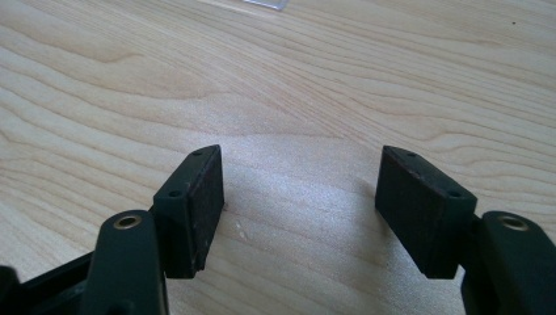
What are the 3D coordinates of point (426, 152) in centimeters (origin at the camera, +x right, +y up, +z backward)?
(6.4, 0.2, -12.2)

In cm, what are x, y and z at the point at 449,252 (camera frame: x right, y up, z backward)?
(4.2, -2.3, -7.0)

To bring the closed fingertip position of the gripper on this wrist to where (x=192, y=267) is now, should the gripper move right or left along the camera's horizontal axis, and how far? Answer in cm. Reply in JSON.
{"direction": "left", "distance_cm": 2.9}

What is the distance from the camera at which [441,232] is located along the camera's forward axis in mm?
68

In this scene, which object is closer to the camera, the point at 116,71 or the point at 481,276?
the point at 481,276

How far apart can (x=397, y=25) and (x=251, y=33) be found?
8.3cm

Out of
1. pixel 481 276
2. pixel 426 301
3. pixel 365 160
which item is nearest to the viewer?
pixel 481 276

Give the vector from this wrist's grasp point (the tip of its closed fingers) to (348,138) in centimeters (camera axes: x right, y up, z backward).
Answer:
(2.2, 1.5, -1.2)

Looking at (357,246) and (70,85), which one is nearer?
(357,246)

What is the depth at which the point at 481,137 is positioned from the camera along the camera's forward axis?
12.6 centimetres

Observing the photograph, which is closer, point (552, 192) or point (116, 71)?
point (552, 192)

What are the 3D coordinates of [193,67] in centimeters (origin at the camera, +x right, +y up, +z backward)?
(-4.2, 4.5, -14.3)

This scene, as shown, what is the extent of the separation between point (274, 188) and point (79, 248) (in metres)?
0.074

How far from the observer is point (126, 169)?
11.6cm

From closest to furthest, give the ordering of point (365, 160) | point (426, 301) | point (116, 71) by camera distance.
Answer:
point (426, 301), point (365, 160), point (116, 71)

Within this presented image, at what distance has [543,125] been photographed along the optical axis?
0.130 m

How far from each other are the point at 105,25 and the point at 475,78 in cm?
19.9

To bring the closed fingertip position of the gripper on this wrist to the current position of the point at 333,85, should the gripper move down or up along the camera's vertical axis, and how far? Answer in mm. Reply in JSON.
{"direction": "up", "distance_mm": 41}

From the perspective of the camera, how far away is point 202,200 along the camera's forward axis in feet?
0.242

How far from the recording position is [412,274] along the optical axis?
98 millimetres

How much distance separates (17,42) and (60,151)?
81mm

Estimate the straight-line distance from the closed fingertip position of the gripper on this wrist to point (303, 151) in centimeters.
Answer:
1.3

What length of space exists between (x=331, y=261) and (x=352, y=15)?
0.137 m

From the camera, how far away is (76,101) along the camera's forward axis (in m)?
0.133

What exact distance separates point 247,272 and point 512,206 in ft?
0.345

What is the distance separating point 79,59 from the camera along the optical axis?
145mm

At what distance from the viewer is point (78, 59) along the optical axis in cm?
14.5
